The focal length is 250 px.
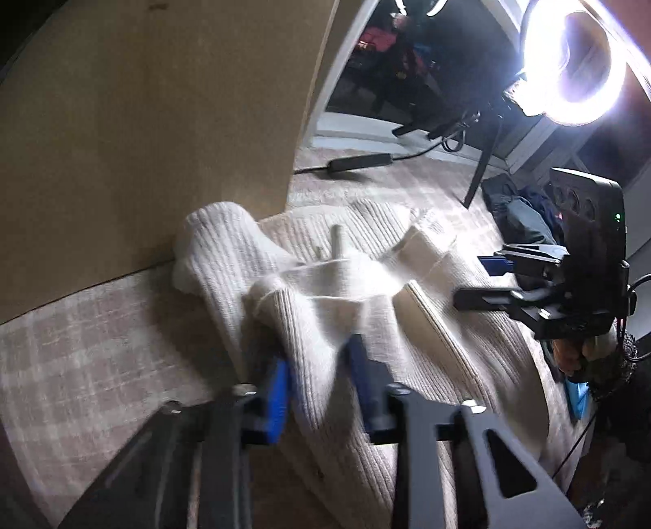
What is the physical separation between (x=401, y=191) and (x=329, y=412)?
282mm

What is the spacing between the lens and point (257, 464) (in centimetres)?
11.4

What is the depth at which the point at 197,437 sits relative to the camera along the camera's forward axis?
6.1 centimetres

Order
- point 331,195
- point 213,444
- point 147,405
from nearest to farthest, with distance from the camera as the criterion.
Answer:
1. point 213,444
2. point 147,405
3. point 331,195

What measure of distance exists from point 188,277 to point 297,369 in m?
0.083

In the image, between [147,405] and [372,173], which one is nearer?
[147,405]

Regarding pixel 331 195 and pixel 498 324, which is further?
pixel 331 195

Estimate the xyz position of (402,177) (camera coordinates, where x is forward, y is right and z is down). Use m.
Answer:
(0.319, 0.111, -0.134)

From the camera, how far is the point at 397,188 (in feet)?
0.984

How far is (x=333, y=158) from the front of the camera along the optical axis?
0.270m

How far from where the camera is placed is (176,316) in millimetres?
140

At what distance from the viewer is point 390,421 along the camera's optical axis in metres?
0.064

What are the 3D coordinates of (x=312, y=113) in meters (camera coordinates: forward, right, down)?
(0.193, -0.009, -0.144)

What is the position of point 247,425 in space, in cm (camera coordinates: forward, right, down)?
(6.3, -2.2, 4.6)

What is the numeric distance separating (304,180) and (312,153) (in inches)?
1.69

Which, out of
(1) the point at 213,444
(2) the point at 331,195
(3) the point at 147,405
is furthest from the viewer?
(2) the point at 331,195

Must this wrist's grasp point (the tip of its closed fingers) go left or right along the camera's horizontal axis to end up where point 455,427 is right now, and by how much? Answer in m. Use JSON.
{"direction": "right", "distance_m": 0.041}

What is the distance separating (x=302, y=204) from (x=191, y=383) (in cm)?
17.4

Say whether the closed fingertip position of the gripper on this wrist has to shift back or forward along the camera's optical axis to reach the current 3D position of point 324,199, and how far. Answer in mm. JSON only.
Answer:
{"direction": "forward", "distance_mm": 107}

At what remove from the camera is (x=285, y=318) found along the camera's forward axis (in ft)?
0.354

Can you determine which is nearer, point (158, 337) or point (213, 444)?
point (213, 444)

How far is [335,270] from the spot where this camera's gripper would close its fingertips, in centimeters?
4.0

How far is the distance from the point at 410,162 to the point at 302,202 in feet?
0.756

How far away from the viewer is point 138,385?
11.0 cm

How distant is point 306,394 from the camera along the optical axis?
0.094 m

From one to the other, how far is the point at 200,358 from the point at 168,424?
85 mm

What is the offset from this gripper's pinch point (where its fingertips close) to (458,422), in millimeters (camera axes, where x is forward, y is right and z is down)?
(-72, 42, 11)
